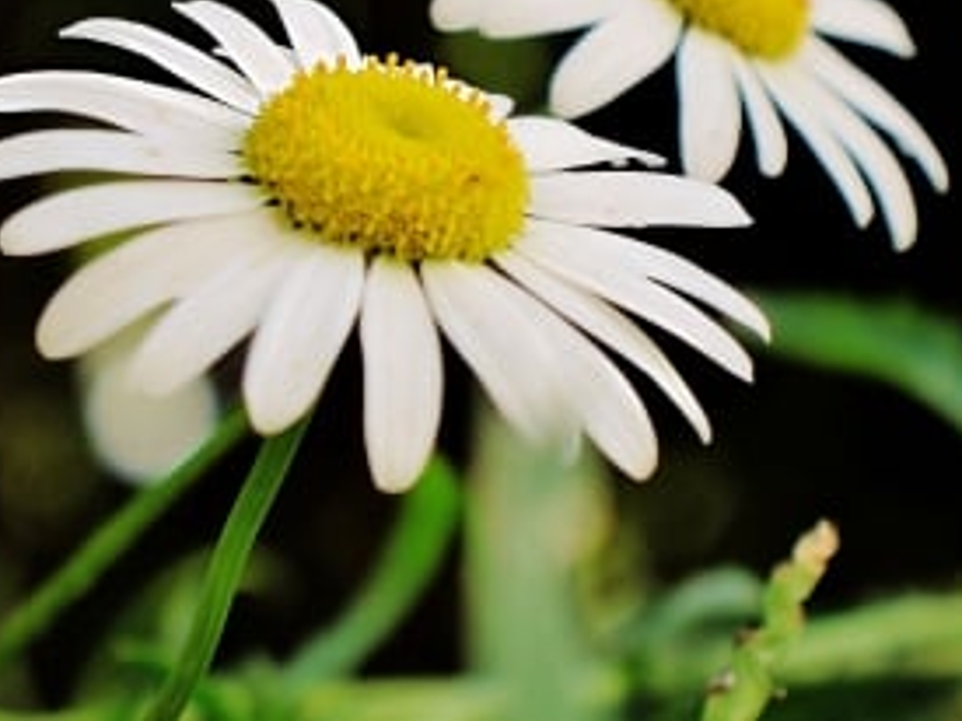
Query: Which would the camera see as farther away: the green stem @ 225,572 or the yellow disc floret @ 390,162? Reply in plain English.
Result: Out of the green stem @ 225,572 and the yellow disc floret @ 390,162, the one further from the camera is the yellow disc floret.
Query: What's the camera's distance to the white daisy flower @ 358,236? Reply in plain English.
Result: The white daisy flower @ 358,236 sits 20.4 centimeters from the camera.
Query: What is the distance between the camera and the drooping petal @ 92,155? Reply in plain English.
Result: Along the camera's viewing axis, the drooping petal @ 92,155 is 19.7 centimeters out.
